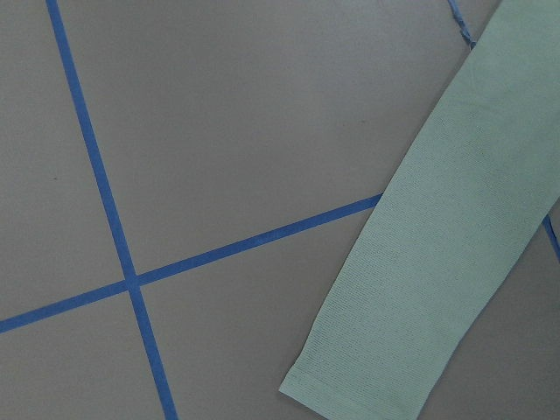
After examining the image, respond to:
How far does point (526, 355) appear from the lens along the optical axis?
0.38 meters

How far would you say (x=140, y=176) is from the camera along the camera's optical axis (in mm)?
381

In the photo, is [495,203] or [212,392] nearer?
[212,392]

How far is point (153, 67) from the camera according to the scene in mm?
400

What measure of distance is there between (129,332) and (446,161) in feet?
1.12

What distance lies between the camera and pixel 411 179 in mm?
403

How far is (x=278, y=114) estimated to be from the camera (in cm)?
40.4

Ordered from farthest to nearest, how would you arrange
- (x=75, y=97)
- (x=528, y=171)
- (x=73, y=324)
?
(x=528, y=171), (x=75, y=97), (x=73, y=324)

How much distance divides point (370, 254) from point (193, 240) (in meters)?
0.17

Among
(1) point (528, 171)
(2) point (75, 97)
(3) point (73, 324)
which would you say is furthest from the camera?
(1) point (528, 171)

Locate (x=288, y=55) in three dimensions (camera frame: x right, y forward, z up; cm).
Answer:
(0.8, 41.6, 16.0)

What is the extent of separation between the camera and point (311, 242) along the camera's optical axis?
0.39m

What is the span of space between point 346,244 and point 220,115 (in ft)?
0.57

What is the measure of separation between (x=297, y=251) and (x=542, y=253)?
244mm

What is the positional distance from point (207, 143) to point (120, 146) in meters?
0.08

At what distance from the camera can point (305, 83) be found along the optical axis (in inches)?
16.23

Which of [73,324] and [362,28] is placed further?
[362,28]

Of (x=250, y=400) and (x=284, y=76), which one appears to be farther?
(x=284, y=76)

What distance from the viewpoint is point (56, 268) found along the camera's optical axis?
361 mm

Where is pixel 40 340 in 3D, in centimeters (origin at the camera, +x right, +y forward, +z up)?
(-20.7, 35.0, -11.1)

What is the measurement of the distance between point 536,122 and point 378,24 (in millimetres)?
196

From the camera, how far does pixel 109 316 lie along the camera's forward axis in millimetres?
359

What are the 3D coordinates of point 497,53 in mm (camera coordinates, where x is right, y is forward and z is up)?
(234, 437, 171)
